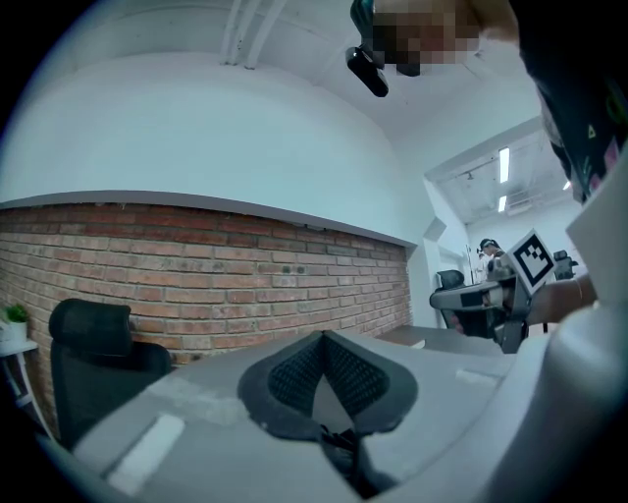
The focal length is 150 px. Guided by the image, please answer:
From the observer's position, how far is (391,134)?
1504mm

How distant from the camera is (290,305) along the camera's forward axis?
63.1 cm

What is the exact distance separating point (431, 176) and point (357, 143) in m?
0.96

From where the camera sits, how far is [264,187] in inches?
20.88

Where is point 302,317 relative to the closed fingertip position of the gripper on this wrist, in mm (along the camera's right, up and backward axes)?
(-67, -247, -533)

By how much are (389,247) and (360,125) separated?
3.938ft

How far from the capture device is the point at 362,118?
124.7 cm

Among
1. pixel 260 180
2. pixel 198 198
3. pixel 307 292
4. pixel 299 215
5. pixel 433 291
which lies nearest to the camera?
pixel 198 198

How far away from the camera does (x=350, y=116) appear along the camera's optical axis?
1.09m

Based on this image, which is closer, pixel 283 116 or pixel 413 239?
pixel 283 116

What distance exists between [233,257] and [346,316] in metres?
0.64

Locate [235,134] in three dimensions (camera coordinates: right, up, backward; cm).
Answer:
(-35.3, 51.8, -50.0)

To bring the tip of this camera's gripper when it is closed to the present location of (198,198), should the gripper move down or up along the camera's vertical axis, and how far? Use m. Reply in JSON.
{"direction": "up", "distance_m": 0.241}

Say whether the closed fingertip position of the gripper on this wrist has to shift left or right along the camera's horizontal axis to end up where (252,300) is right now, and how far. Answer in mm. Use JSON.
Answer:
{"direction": "left", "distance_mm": 262}

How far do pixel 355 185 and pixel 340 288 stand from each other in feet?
1.98

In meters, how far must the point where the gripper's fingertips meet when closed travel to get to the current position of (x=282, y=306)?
0.55

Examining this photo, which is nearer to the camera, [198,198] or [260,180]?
[198,198]

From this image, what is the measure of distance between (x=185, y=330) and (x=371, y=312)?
0.95 m

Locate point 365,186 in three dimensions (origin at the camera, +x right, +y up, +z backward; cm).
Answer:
(31.7, 42.0, -87.0)

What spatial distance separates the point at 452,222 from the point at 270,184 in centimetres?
259.5

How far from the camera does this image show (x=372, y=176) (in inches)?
37.37

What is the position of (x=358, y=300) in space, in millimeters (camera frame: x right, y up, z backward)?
(253, -282, -831)

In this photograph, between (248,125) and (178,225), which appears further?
(248,125)

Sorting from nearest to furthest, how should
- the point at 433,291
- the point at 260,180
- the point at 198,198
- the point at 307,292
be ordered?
the point at 198,198
the point at 260,180
the point at 307,292
the point at 433,291

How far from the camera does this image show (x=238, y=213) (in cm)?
60.1

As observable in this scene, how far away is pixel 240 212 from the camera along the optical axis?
1.821ft

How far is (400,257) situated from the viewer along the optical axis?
1.18 m
